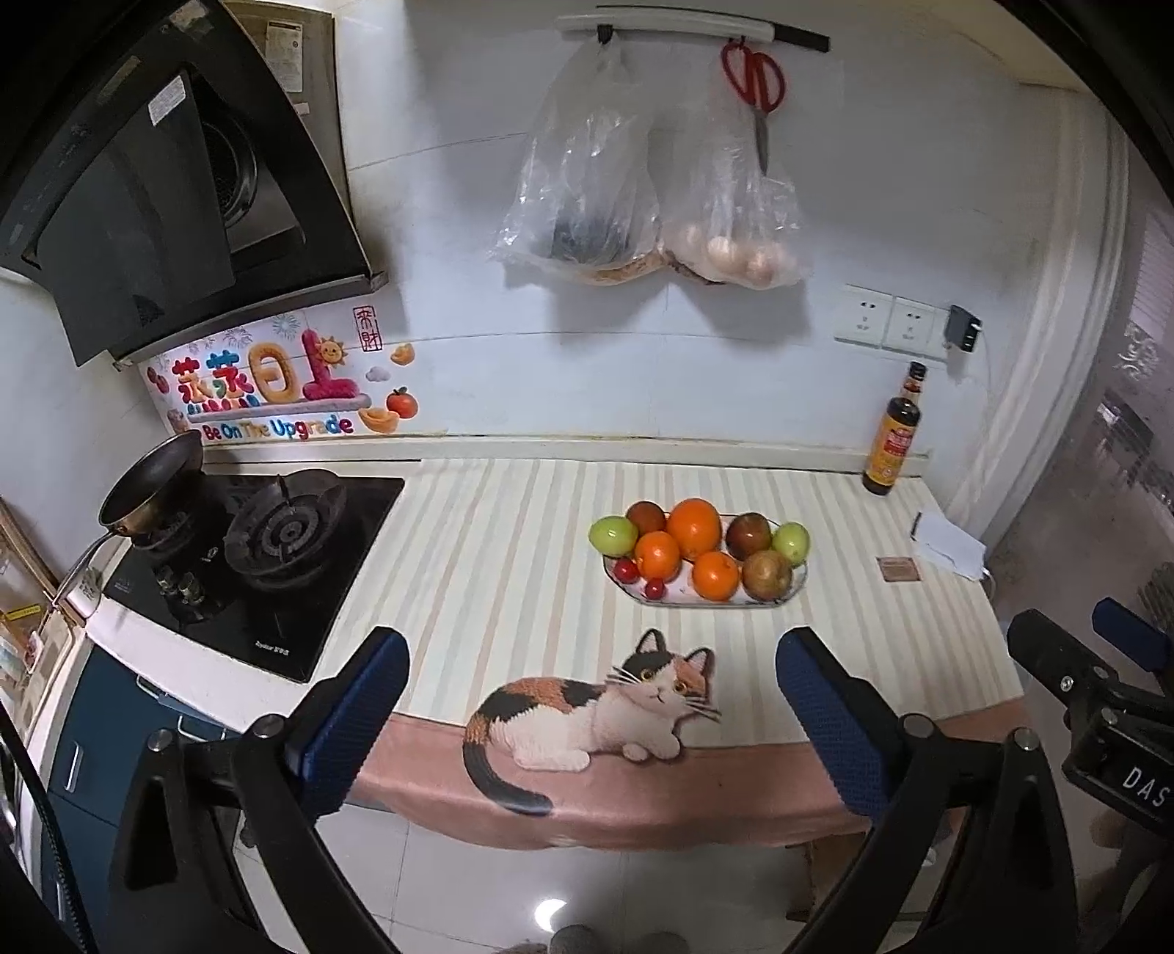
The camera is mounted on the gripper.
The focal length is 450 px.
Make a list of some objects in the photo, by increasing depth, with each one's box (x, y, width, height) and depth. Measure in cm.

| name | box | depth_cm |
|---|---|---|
| clear plastic bag | [493, 35, 172, 249] | 41.3 |
| clear plastic bag | [664, 66, 147, 224] | 41.7 |
| brown kiwi fruit | [742, 549, 50, 53] | 51.2 |
| orange fruit | [691, 551, 49, 51] | 52.7 |
| green fruit | [771, 522, 40, 44] | 54.7 |
| orange fruit | [634, 531, 48, 51] | 54.8 |
| black gas stove | [104, 470, 300, 212] | 55.6 |
| small red fruit | [613, 558, 27, 26] | 55.9 |
| green fruit | [588, 515, 51, 42] | 56.3 |
| orange fruit | [666, 498, 56, 63] | 56.6 |
| fruit plate | [602, 514, 206, 95] | 56.7 |
| orange fruit | [625, 500, 41, 35] | 59.8 |
| brown sauce bottle | [862, 362, 64, 133] | 62.7 |
| small red fruit | [386, 387, 33, 32] | 74.3 |

